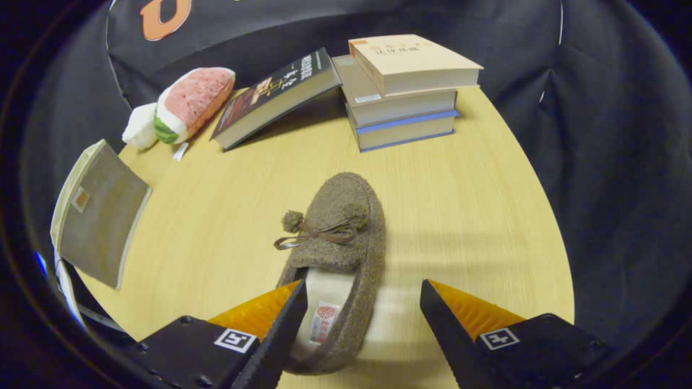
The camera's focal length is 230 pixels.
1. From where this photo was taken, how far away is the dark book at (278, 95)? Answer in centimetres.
33.4 cm
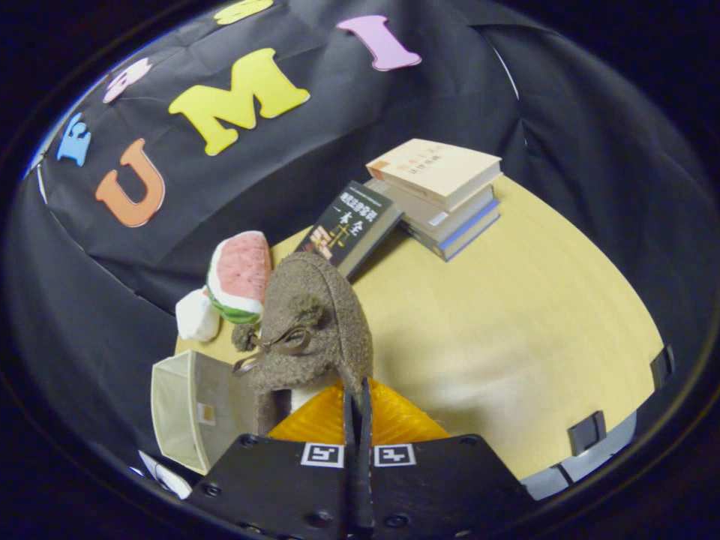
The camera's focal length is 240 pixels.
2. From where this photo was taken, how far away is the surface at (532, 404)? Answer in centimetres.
19.9 cm
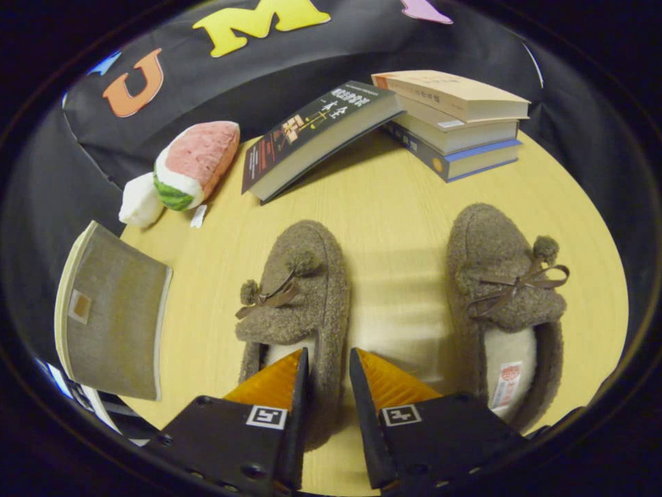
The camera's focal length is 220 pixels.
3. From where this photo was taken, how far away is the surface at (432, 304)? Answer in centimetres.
17.7 cm
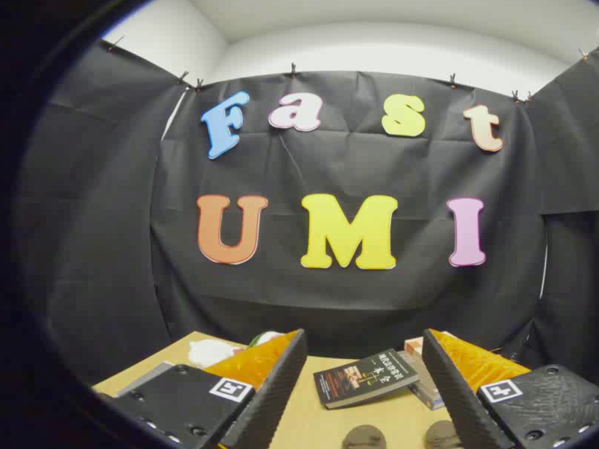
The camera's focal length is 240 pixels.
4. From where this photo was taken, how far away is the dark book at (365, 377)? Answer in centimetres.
49.9 cm
